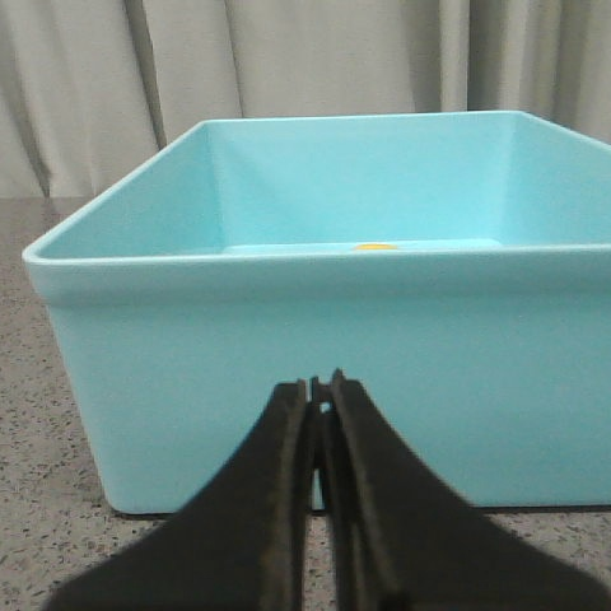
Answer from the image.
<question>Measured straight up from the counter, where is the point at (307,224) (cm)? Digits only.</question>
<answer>1.9</answer>
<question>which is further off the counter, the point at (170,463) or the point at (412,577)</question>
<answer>point at (412,577)</answer>
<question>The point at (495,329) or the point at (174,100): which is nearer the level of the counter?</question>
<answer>point at (495,329)</answer>
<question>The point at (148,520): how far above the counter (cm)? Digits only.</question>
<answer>0.0</answer>
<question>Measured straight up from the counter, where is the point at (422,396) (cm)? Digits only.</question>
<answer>5.2</answer>
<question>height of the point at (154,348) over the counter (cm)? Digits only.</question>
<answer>7.2</answer>
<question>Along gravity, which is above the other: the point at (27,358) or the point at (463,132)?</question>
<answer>point at (463,132)</answer>
